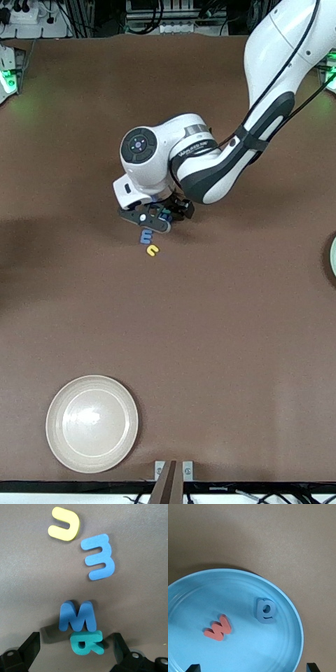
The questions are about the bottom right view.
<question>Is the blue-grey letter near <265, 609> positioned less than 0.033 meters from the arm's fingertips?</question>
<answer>no</answer>
